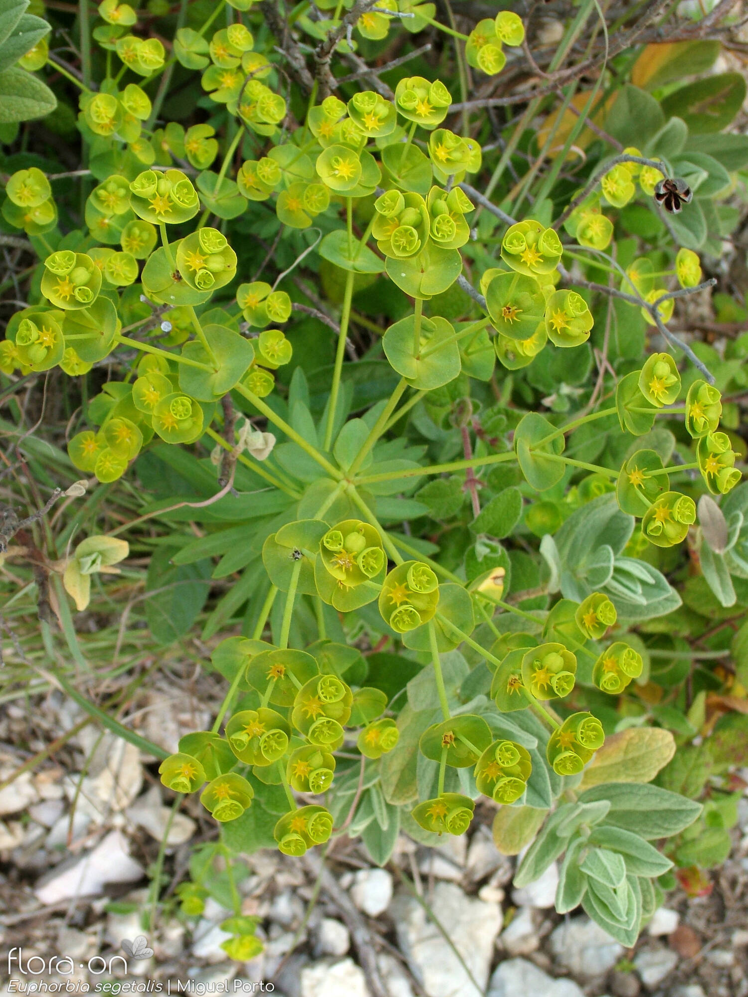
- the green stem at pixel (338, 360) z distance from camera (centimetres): 23.6
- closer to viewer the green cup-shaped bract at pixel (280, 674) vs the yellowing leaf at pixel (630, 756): green cup-shaped bract
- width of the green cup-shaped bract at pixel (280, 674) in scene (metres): 0.014
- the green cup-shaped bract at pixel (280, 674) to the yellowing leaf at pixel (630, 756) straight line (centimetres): 11.8
